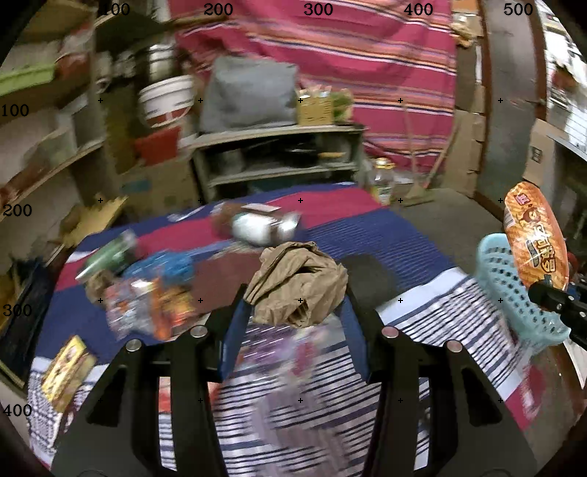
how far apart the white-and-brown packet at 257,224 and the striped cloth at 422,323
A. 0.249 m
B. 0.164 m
A.
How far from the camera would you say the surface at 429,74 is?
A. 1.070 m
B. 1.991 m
A.
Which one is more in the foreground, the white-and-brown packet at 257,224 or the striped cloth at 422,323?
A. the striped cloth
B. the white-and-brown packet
A.
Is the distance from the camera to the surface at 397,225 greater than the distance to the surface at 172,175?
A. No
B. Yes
A.
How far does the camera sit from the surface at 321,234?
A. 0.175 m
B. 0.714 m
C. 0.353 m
C.
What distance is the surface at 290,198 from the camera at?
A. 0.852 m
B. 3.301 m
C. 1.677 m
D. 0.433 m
D.
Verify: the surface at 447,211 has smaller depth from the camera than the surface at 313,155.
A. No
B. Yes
A.
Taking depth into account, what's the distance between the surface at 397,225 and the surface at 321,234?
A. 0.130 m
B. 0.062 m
A.
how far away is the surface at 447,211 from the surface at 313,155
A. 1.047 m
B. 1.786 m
A.
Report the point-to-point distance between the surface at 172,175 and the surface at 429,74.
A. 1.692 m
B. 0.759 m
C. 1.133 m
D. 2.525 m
A.
